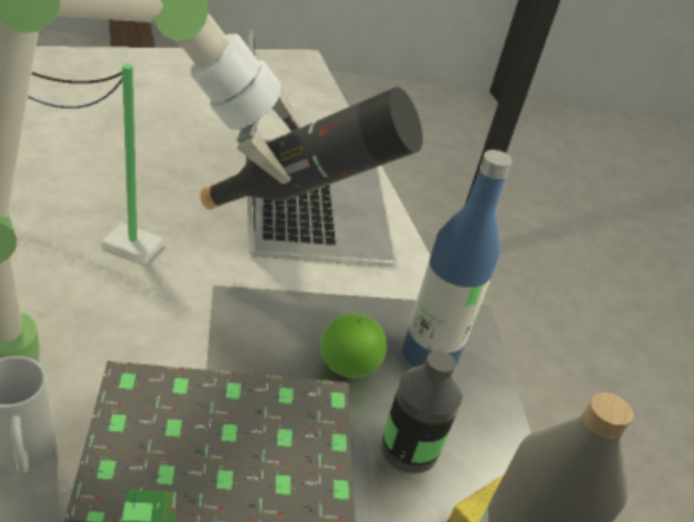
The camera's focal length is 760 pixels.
1. depth from camera for the bottle at (421, 414)
(in inches) No need to be exact. Format: JSON
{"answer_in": 31}
2. Which would the camera see as farther away: the spot at (406, 297) or the spot at (287, 404)? Format: JSON
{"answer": "spot at (406, 297)"}
3. camera to the spot at (11, 37) distance pls
(in inches) No need to be exact. Format: JSON
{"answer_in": 26}
4. How far is the spot at (366, 289) away from the bottle at (421, 414), in inches? No need to be exact. Format: JSON
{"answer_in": 13}
5. What distance separates the spot at (366, 289) from the camera, in inches? No need to be exact. Format: JSON
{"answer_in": 43}
